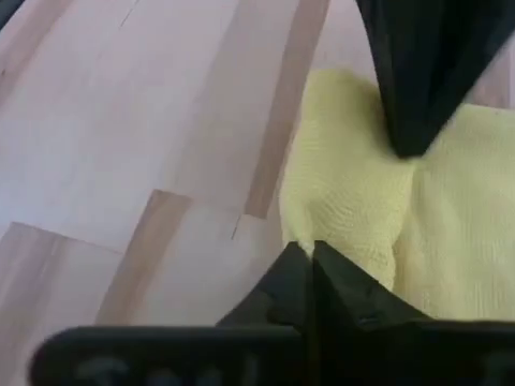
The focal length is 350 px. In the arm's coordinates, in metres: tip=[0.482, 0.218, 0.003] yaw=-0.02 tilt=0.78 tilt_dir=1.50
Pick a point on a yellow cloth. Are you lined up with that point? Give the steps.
Yellow cloth: pixel (473, 224)
Where the gripper would land if lowered straight down: (296, 263)
Error right in the image ~ 0.066 m
Error up in the image ~ 0.014 m
Image right, in the arm's axes = (cos(yaw), sin(yaw)) = (cos(-0.02), sin(-0.02)) = (1.000, -0.020)
Image up, in the arm's axes = (-sin(yaw), cos(yaw)) = (0.020, 1.000)
Move = error right * image right + error up * image up = 0.066 * (1.000, -0.020) + 0.014 * (0.020, 1.000) = (0.066, 0.013) m
Target = tip + move = (0.482, 0.218) + (0.066, 0.013) = (0.548, 0.231) m
Distance to move = sqrt(0.066**2 + 0.013**2) = 0.067 m
Lined up (within 0.02 m)? 0.067 >= 0.02, so no
